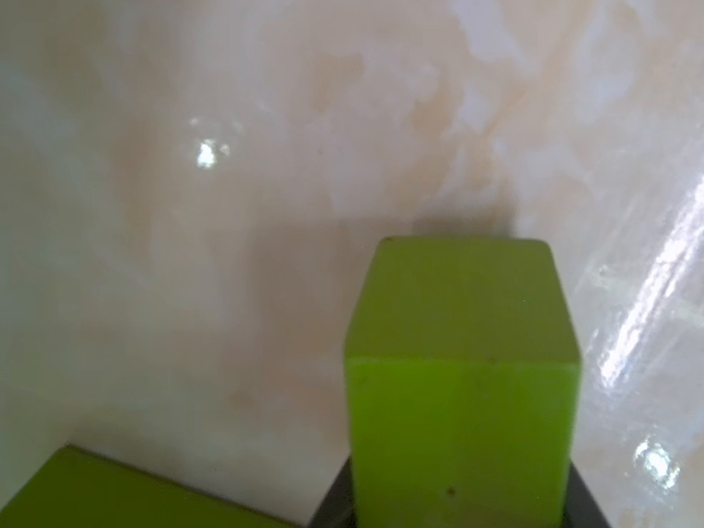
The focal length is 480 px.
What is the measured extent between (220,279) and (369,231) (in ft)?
0.106

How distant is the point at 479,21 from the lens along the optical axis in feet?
0.242

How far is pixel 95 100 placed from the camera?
95 mm

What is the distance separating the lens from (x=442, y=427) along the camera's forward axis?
2.60 inches

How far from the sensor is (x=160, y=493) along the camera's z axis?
0.128 metres

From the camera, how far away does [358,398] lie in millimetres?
67

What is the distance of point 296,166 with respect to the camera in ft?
0.302

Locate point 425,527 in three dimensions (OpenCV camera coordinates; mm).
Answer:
(12, 36, 75)

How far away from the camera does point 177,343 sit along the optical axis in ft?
0.378

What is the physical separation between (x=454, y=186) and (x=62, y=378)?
0.095 m

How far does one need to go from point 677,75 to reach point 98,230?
11.2 cm

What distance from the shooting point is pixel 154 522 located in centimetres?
12.2

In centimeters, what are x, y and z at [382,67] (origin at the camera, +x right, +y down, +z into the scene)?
(0.6, -3.2, 8.1)

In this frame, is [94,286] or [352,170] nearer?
[352,170]

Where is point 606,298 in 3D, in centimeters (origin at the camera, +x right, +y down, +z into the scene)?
(5.1, 0.7, 9.0)

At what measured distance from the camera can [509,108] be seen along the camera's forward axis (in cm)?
7.9

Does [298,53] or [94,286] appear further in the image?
[94,286]

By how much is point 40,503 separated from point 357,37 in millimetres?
107

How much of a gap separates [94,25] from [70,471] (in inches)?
3.50
